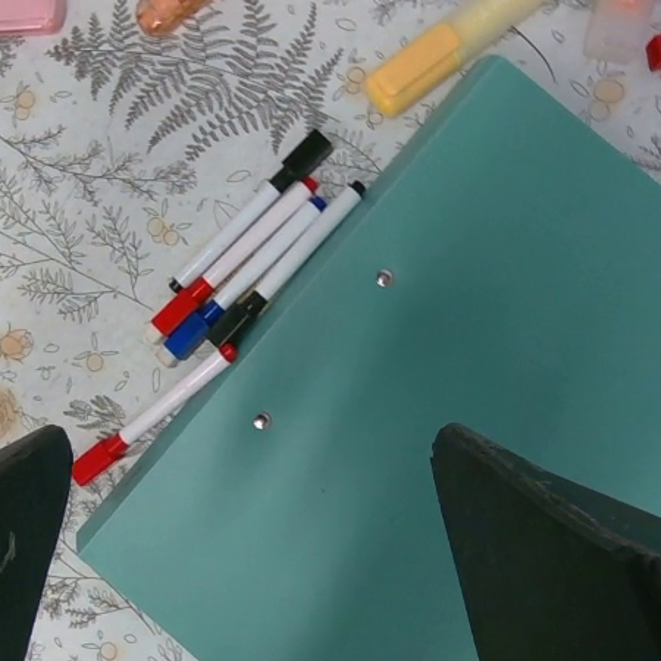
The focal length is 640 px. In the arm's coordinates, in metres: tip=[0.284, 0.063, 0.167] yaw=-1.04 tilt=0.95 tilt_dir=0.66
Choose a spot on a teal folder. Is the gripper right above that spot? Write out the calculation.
Teal folder: pixel (579, 329)
Where the gripper would land: (313, 418)
Gap right in the picture ~ 0.120 m
Gap up in the picture ~ 0.040 m
Picture right, in the arm's axes = (cos(yaw), sin(yaw)) = (cos(-1.04), sin(-1.04)) = (0.506, -0.862)
Picture up, in the arm's axes = (-sin(yaw), cos(yaw)) = (0.862, 0.506)
Move = gap right * picture right + gap up * picture up = 0.120 * (0.506, -0.862) + 0.040 * (0.862, 0.506) = (0.095, -0.083) m
Goal = tip + move = (0.284, 0.063) + (0.095, -0.083) = (0.379, -0.020) m
Distance to move = sqrt(0.095**2 + (-0.083)**2) = 0.126 m
Lined up (within 0.02 m)? 0.126 >= 0.02, so no
